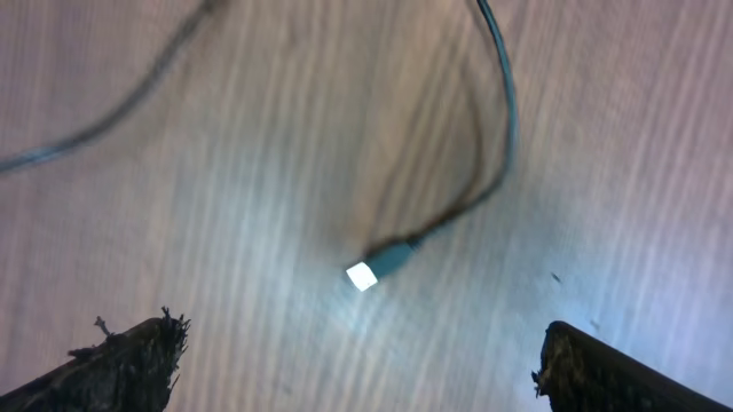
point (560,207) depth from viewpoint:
230 millimeters
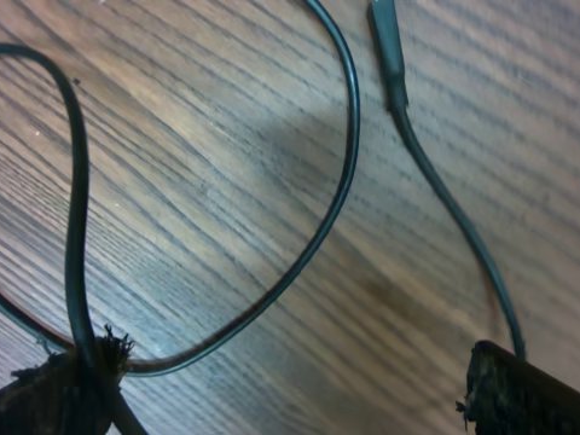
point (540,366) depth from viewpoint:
154 millimeters
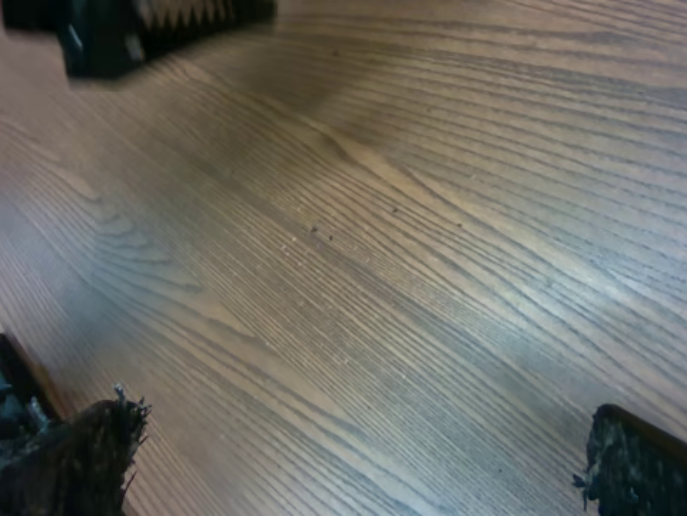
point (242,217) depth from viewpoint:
380 millimeters
